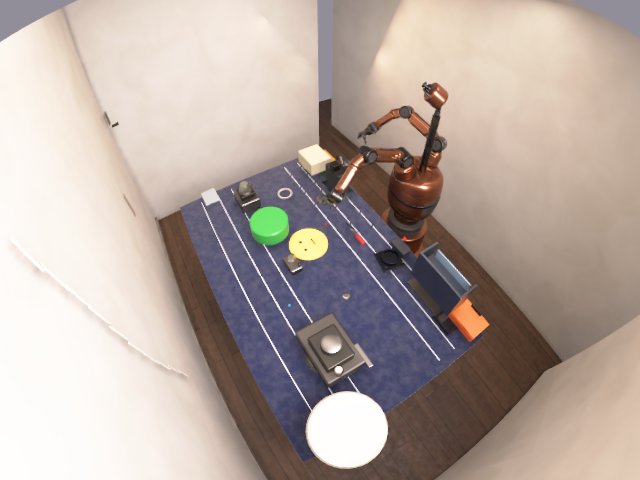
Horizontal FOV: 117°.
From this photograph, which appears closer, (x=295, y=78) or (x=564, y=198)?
(x=564, y=198)

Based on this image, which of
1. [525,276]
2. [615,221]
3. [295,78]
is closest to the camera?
[615,221]

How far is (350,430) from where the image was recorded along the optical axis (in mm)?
1175

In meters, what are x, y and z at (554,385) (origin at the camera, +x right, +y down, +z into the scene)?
(1.695, 1.052, 1.659)

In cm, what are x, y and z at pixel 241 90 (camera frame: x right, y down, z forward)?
(-75.2, -143.3, 272.1)

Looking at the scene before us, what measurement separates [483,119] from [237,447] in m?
2.957

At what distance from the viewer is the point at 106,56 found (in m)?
1.777

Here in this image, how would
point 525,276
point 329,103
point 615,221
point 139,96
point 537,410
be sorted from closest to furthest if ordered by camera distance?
point 615,221, point 537,410, point 139,96, point 525,276, point 329,103

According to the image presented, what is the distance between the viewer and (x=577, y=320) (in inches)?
75.91

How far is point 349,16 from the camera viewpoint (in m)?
2.793

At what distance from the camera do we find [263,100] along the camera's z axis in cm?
293.3

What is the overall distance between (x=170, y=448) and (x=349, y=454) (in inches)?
28.47

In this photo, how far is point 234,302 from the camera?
183.6cm

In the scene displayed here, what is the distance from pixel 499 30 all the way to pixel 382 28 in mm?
1282

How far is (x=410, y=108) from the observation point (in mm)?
2030

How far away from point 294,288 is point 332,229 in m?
0.518

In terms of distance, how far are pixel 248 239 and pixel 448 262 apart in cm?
130.1

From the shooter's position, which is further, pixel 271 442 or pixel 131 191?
pixel 131 191

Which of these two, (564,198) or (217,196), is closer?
(564,198)

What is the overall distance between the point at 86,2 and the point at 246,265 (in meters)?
2.349

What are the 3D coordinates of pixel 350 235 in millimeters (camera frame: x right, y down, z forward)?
(208, -31, 2135)

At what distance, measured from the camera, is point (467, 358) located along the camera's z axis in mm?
2299

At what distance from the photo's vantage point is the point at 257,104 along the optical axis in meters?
2.931
